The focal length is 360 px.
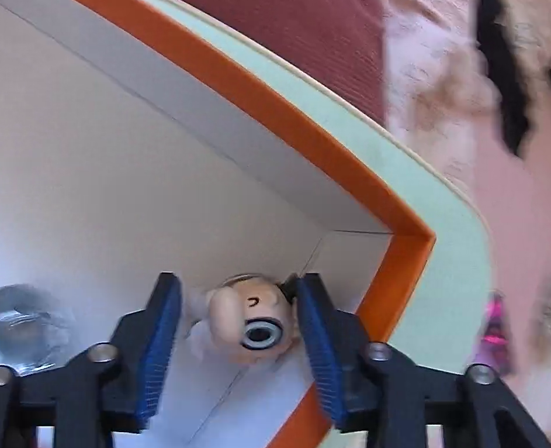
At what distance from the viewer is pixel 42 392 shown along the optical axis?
60 mm

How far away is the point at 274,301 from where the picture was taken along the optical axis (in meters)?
0.121

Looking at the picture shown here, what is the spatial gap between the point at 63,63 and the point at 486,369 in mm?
173

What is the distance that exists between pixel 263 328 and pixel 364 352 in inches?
1.73

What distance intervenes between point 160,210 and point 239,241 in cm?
3.2

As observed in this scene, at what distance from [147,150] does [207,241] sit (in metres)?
0.041

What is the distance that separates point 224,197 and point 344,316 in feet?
0.210

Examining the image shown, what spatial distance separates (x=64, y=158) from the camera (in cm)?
11.4

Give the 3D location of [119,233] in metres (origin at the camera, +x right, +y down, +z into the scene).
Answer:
(-0.057, 0.004, 0.121)

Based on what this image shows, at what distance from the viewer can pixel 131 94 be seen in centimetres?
12.1

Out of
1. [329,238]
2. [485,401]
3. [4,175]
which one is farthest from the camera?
[329,238]

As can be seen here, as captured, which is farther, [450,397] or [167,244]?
[167,244]

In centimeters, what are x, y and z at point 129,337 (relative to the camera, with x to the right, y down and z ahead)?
(-3.6, 3.0, 8.2)

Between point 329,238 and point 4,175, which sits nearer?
point 4,175

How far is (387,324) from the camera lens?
0.101 meters

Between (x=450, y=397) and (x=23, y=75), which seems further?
(x=23, y=75)

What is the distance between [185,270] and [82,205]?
0.150 feet

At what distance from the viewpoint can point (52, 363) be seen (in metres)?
0.109

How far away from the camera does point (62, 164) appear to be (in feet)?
0.373

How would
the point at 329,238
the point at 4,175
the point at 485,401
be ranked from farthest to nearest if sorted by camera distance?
the point at 329,238 > the point at 4,175 > the point at 485,401

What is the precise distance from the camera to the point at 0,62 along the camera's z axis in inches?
4.04

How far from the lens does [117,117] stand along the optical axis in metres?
0.120

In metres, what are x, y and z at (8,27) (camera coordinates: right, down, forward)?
(-0.112, -0.083, 0.102)
